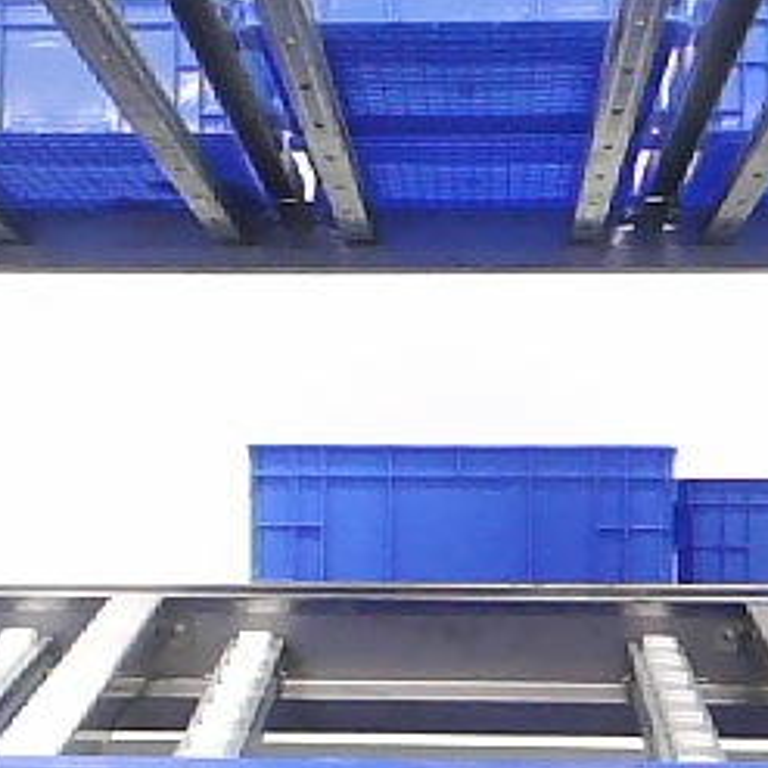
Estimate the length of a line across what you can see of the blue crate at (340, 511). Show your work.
Real size ~ 36.8 cm
Edges: (252, 513), (672, 516)
Apparent size = sqrt((672 - 252)**2 + (516 - 513)**2) = 420 px
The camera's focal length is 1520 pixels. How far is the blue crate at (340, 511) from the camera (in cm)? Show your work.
Depth = focal length * real size / apparent size = 1520 * 36.8 / 420 = 133.2 cm
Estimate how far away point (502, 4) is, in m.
1.228
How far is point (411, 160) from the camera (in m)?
1.584
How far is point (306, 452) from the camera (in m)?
1.328
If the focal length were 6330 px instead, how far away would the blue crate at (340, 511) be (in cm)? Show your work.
Depth = focal length * real size / apparent size = 6330 * 36.8 / 420 = 554.6 cm
